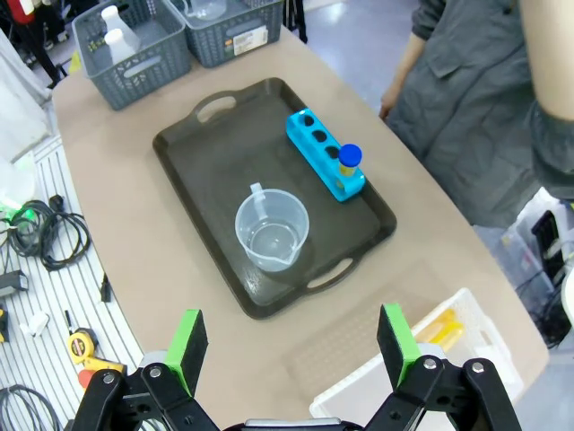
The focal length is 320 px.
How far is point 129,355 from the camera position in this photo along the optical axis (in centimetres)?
58.5

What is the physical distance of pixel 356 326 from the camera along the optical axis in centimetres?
48.5

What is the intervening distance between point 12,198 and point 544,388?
2376 mm

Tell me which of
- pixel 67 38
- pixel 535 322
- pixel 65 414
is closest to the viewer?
pixel 65 414

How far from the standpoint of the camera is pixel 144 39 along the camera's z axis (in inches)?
27.44

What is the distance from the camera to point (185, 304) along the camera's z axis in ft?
1.616

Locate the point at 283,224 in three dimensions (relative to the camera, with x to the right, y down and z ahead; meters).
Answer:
(-0.006, 0.003, 0.514)

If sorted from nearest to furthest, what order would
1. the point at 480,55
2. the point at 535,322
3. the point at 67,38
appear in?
the point at 480,55 → the point at 535,322 → the point at 67,38

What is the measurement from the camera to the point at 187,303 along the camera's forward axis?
0.493 meters

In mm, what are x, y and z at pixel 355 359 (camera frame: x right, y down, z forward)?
(105, 213, 467)

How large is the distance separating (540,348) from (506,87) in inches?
19.01

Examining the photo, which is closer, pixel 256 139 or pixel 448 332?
pixel 448 332

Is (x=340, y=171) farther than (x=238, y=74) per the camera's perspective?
No

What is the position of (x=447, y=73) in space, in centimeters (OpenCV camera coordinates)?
(28.0, -26.1, 48.3)

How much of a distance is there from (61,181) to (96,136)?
22.4cm

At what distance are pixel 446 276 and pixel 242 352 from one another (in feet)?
1.188

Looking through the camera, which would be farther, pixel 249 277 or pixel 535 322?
pixel 535 322

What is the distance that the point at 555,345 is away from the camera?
46.84 inches

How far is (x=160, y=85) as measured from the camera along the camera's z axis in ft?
2.085

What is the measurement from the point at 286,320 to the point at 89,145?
0.538 meters

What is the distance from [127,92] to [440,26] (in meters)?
0.639

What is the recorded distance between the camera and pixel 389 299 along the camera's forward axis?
500mm

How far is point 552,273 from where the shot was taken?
130.7 centimetres
